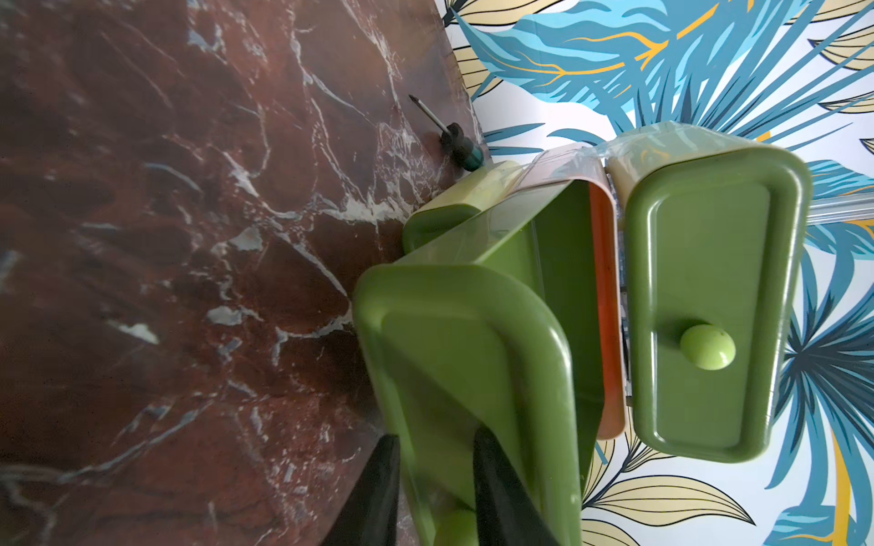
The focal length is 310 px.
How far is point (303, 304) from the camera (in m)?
0.16
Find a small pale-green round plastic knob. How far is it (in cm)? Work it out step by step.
Location: (708, 349)
Edges: (694, 364), (721, 329)
Span in the image = √((721 − 694)² + (364 − 329)²) = 44 px
Actual span ≈ 2.2 cm
Depth = focal length × actual span ÷ span in the image = 310 × 2.2 ÷ 44 = 15.5 cm
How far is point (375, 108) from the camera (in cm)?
23.0
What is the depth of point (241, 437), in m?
0.12
